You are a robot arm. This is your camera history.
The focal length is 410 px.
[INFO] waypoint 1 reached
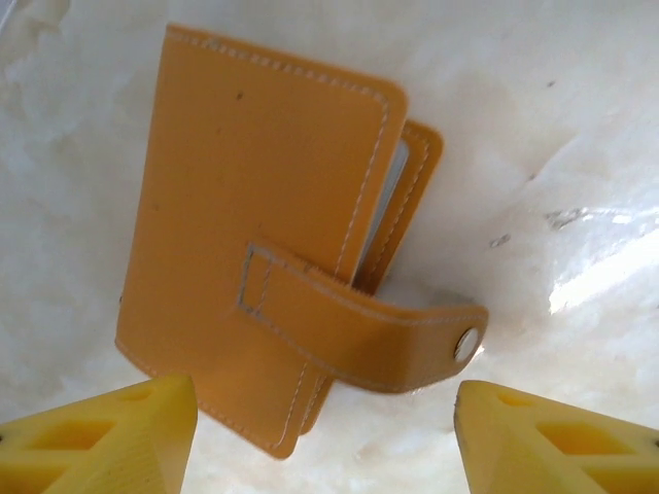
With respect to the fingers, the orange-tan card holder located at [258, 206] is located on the left.
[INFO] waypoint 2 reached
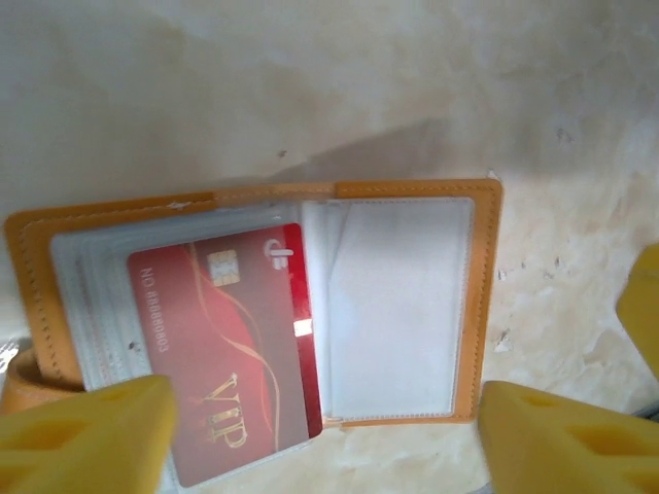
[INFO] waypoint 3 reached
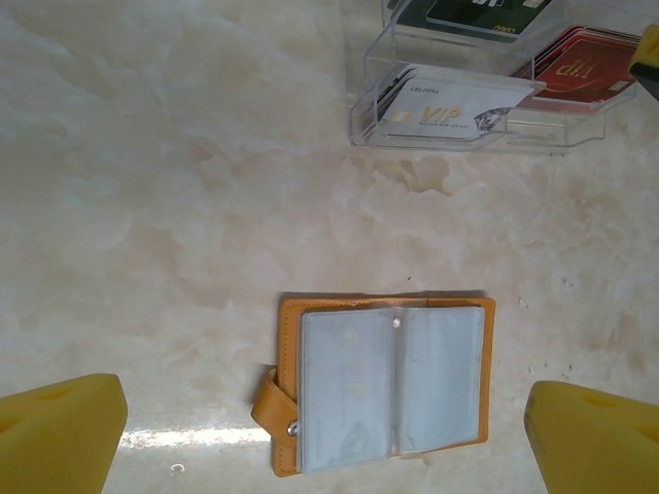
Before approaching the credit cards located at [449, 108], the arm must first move 3 inches to the right and 2 inches up.
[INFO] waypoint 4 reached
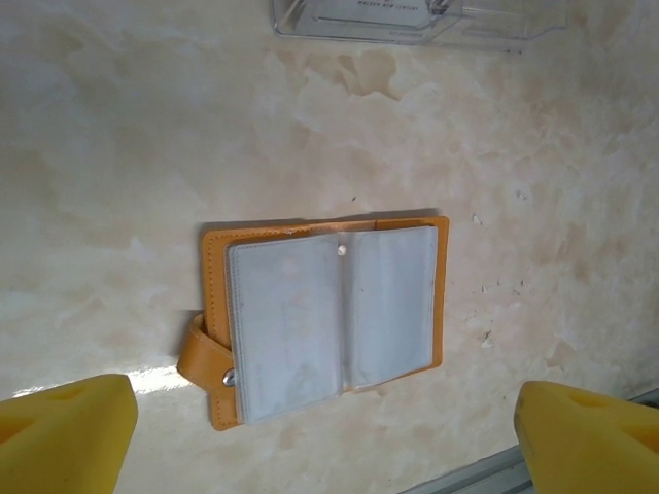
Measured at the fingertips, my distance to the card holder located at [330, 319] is 5 inches.
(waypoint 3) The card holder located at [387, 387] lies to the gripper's right.
